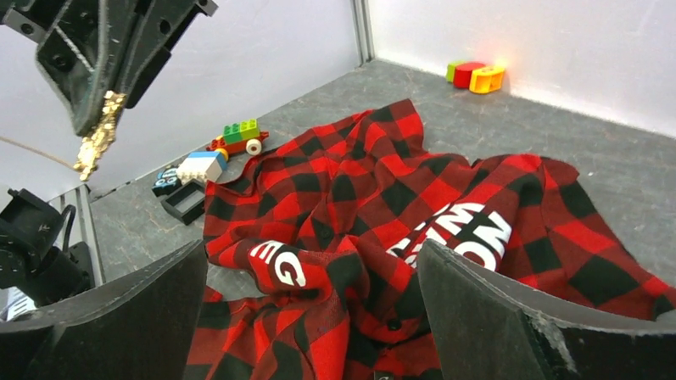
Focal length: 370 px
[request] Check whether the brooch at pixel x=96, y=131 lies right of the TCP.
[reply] No
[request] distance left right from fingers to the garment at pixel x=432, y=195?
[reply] Looks like 143 mm to the right.
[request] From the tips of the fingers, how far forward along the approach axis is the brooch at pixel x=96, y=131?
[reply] Roughly 56 mm ahead of the tips.
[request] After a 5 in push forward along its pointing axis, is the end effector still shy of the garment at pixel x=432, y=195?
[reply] Yes
